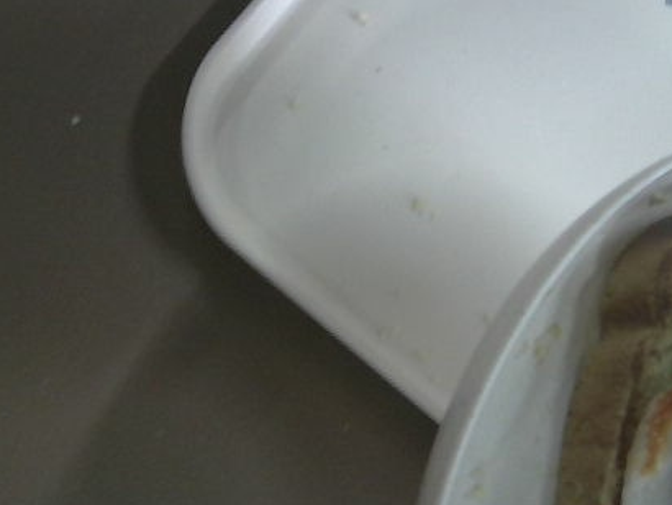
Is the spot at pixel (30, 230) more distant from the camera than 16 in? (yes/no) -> no
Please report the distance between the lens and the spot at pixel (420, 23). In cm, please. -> 22.5 cm
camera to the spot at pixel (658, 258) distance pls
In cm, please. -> 17.4 cm
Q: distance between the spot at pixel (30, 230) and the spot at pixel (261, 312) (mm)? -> 61 mm
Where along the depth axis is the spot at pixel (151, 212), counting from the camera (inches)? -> 7.6 in
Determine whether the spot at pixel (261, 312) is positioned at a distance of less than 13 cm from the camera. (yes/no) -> no
